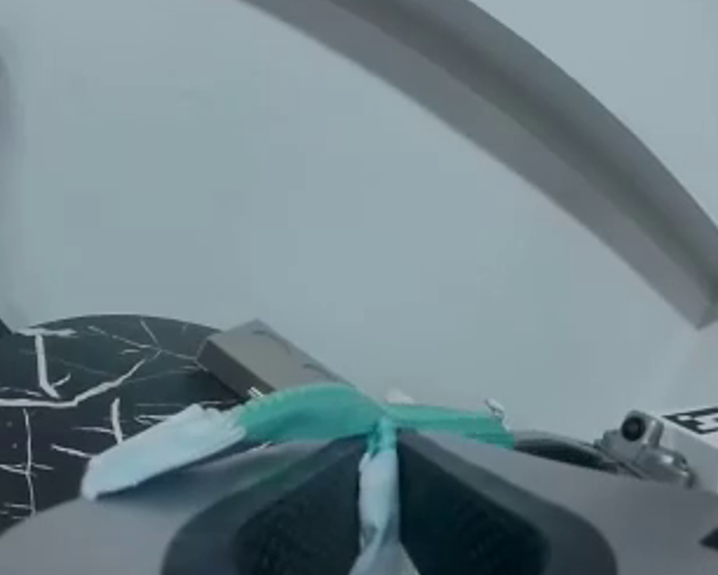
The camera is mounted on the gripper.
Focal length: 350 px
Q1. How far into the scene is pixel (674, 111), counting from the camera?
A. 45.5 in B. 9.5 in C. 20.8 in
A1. C

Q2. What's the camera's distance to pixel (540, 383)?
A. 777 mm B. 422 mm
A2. A

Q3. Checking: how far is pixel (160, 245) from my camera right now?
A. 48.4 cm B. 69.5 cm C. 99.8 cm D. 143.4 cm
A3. B

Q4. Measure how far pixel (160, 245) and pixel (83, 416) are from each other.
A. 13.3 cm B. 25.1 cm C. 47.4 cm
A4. C

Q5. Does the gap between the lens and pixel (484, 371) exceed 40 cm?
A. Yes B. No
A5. A

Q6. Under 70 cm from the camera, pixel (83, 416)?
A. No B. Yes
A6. B

